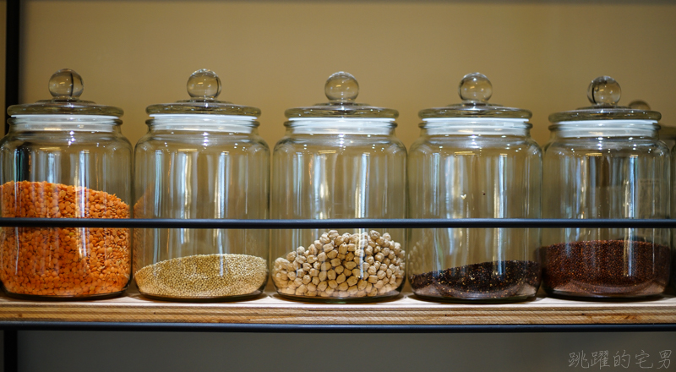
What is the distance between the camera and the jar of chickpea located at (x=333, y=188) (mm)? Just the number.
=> 752
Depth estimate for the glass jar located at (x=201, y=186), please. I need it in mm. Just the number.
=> 745
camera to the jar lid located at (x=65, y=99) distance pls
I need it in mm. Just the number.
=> 754
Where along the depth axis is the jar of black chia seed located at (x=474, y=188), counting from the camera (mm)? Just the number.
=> 748
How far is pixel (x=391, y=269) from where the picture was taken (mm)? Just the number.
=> 742
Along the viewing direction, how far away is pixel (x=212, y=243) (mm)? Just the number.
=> 744
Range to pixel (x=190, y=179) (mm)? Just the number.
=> 744
